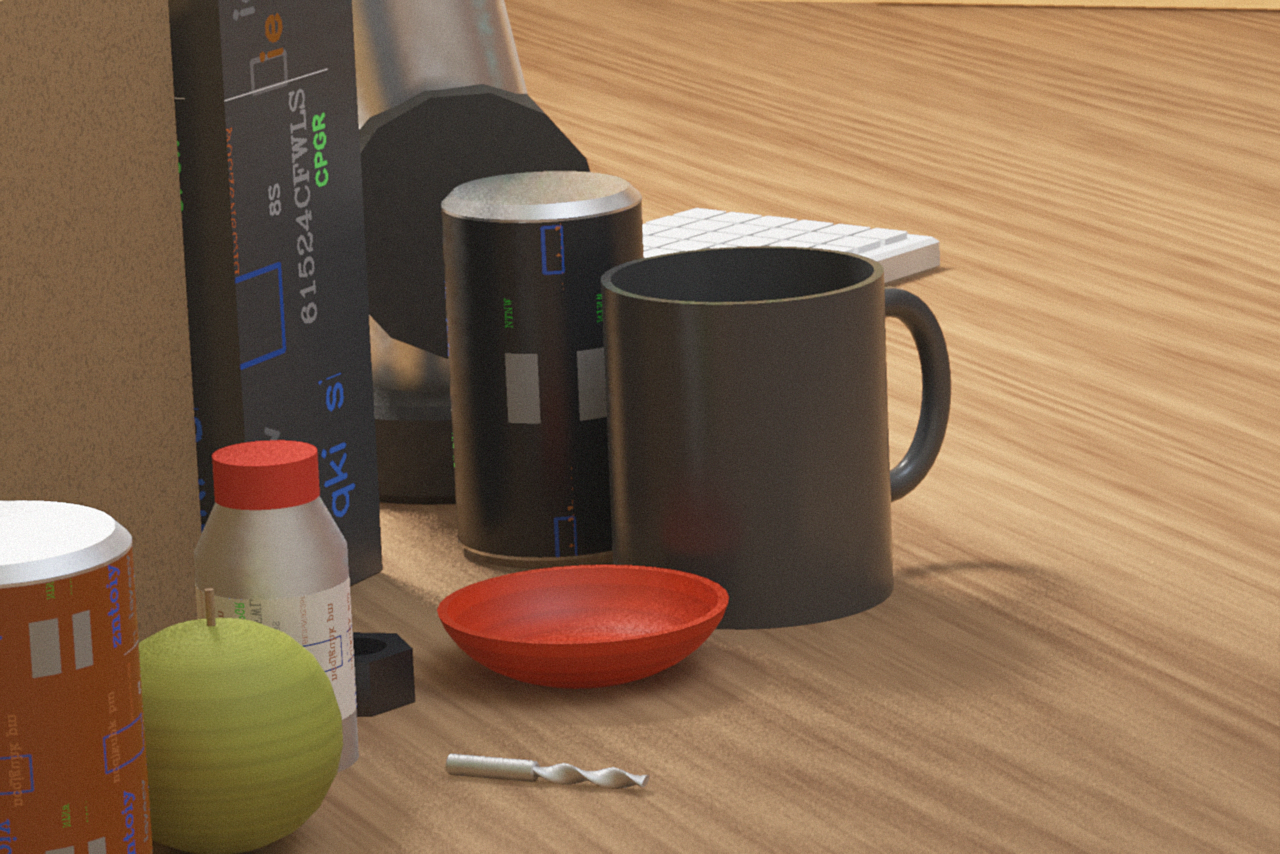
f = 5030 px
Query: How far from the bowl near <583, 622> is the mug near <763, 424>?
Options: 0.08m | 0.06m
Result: 0.08m
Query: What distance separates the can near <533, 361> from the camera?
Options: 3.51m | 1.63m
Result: 1.63m
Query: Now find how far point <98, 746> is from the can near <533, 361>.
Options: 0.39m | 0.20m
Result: 0.39m
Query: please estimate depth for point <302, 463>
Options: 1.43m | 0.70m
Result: 1.43m
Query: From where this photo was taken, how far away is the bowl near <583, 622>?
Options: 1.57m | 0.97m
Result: 1.57m
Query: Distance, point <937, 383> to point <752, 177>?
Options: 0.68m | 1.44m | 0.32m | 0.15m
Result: 0.68m
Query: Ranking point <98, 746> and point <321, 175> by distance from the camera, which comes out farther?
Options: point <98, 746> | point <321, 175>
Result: point <321, 175>
